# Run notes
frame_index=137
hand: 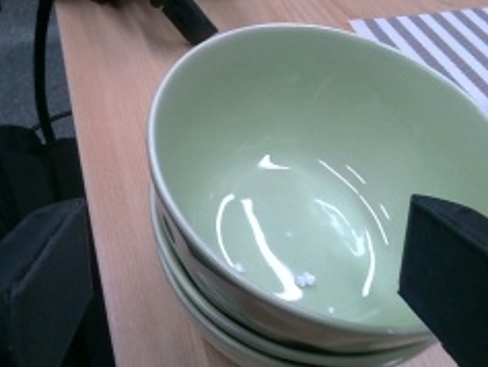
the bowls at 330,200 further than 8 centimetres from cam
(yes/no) yes
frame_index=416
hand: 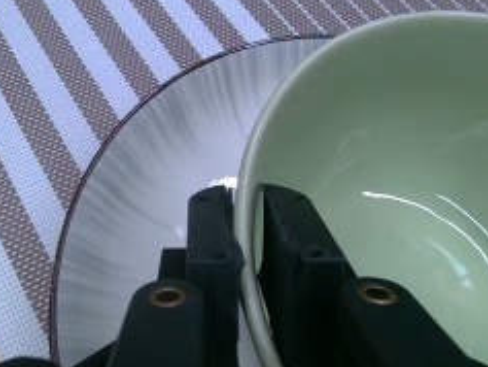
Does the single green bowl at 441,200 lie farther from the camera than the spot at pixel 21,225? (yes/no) yes
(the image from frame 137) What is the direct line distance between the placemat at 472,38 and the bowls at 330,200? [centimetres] 28.9 centimetres
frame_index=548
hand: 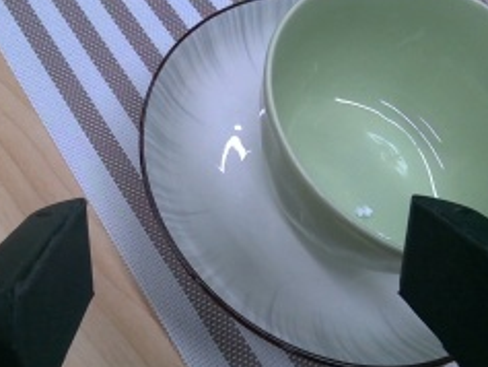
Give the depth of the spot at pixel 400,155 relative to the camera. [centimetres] 23.4 centimetres
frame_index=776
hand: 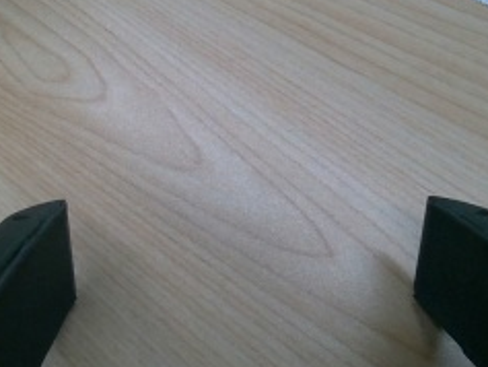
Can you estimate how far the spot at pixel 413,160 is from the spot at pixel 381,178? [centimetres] 1.1 centimetres
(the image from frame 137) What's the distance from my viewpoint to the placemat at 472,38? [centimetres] 40.2 centimetres
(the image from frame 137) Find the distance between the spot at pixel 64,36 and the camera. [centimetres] 34.5 centimetres
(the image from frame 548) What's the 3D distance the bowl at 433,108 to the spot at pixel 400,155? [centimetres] 2.7 centimetres
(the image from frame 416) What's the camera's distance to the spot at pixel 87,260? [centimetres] 12.0 centimetres
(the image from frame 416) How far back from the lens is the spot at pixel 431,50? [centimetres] 13.5 centimetres
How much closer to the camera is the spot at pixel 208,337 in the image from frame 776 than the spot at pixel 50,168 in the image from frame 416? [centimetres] 6.2 centimetres
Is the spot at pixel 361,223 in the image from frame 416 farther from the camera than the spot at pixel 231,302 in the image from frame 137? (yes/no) yes
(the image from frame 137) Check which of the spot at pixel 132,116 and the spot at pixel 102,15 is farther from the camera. the spot at pixel 102,15
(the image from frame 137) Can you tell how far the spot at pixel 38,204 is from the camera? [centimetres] 29.2 centimetres
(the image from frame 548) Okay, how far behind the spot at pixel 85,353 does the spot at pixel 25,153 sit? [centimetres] 2.8 centimetres
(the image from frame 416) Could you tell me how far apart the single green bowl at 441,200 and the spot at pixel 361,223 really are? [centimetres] 3.2 centimetres
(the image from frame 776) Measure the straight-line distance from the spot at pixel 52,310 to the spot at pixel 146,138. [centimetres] 5.8 centimetres
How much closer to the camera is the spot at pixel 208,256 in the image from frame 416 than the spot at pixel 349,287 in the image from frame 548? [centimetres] 12.2 centimetres
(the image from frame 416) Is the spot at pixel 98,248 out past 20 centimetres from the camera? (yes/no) no
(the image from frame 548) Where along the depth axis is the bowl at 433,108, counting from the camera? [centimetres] 22.2 centimetres
